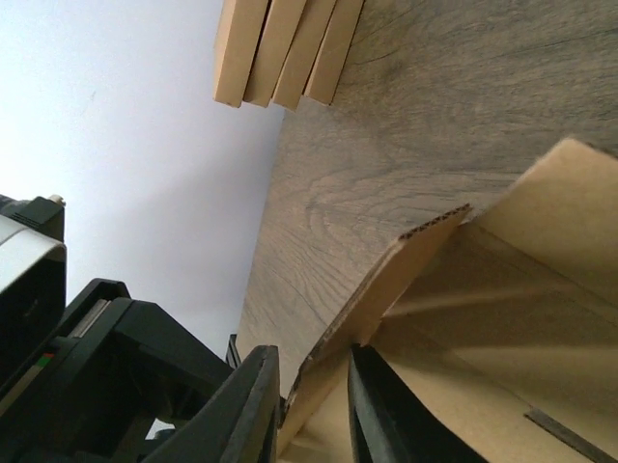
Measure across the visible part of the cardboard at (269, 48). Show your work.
Physical size ≈ 3.1 cm
Edges: (258, 45), (286, 54)
Apparent size = √((286 − 258)² + (54 − 45)²) = 29 px
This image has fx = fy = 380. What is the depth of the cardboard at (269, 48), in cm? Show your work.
Distance = focal length × physical size ÷ apparent size = 380 × 3.1 ÷ 29 = 40.6 cm
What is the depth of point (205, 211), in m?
0.692
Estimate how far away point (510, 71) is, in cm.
20.6
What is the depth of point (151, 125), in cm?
63.7
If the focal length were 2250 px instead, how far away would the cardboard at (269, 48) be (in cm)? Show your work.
Distance = focal length × physical size ÷ apparent size = 2250 × 3.1 ÷ 29 = 240.5 cm
